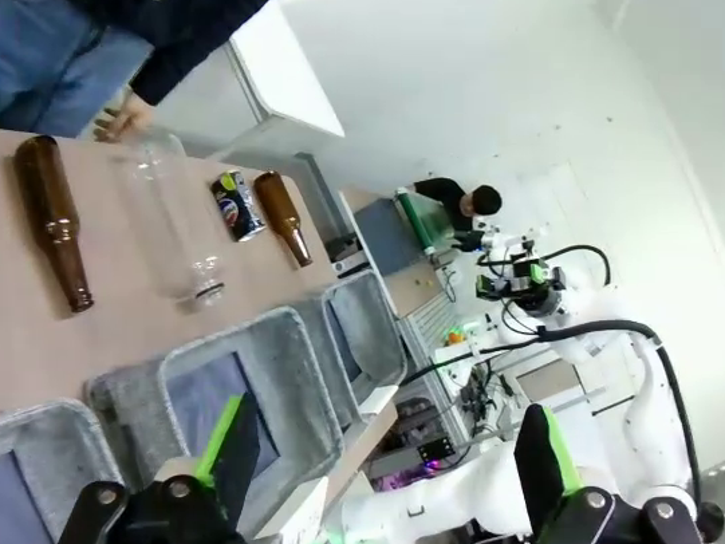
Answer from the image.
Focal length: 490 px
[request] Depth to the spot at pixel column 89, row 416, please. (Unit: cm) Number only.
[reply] 30.4
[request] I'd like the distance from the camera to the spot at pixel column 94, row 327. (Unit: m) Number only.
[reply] 0.455
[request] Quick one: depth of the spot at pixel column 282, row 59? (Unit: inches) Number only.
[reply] 54.0
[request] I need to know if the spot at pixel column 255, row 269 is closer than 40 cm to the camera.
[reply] No.
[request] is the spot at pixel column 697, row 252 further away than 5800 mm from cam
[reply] No.
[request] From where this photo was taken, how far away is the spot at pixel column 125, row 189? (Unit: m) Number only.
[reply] 0.570
